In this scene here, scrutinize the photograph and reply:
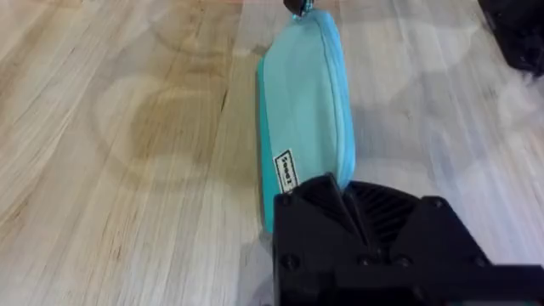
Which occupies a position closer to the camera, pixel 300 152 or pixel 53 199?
pixel 300 152

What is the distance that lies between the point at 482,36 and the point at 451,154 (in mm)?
240

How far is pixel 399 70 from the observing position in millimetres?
393

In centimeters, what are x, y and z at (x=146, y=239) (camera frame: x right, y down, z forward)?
(-9.9, 6.7, 24.9)

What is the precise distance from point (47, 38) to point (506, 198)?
0.517 metres

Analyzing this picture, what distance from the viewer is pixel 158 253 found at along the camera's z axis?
0.802ft

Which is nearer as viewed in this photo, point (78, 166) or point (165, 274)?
point (165, 274)

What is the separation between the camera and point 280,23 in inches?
16.05

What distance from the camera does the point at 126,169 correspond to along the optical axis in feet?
0.906

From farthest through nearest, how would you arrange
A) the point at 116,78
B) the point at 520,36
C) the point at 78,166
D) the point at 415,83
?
the point at 520,36 > the point at 415,83 > the point at 116,78 > the point at 78,166

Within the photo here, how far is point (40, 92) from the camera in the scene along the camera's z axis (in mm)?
305

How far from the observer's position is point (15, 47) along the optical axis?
12.95 inches

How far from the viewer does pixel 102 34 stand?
355 millimetres

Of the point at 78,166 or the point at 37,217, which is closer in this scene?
the point at 37,217

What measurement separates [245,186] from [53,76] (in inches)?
9.01

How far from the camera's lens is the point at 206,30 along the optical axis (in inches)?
15.04

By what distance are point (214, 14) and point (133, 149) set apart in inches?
8.47

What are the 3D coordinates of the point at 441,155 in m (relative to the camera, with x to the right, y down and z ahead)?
(0.185, 0.000, 0.333)

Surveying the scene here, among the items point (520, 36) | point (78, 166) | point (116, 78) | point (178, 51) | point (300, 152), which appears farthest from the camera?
point (520, 36)

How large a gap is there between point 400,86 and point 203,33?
0.250 m

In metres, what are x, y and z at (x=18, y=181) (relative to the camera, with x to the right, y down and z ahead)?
(-0.210, 0.021, 0.258)

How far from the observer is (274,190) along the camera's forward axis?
0.230 metres

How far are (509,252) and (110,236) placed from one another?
0.352m
